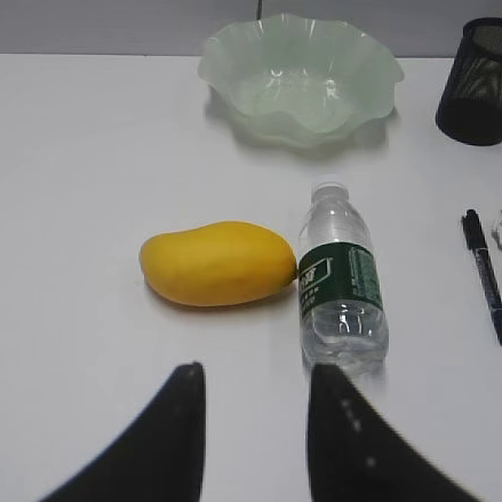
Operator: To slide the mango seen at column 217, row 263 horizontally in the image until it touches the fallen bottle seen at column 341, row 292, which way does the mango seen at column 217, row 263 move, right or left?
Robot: Right.
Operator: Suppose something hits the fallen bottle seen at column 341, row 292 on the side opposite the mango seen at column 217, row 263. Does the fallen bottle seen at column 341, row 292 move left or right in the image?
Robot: Left.
